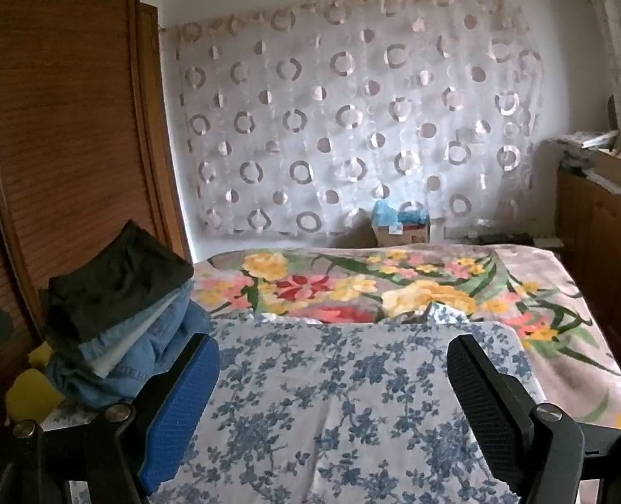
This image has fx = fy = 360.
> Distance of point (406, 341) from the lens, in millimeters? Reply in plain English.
The range from the camera to point (406, 341) is 437 mm.
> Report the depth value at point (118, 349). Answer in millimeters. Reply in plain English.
Relative to the camera, point (118, 349) sits at a depth of 359 mm.
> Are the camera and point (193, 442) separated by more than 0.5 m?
No.
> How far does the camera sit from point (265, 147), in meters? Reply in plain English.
The range from the camera to point (265, 147) is 2.076 m.
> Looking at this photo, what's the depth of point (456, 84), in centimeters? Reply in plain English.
The range from the camera to point (456, 84) is 173.1 cm.
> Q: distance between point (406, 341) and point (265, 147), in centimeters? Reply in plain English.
The segment joining point (406, 341) and point (265, 147) has a length of 183.0 cm.
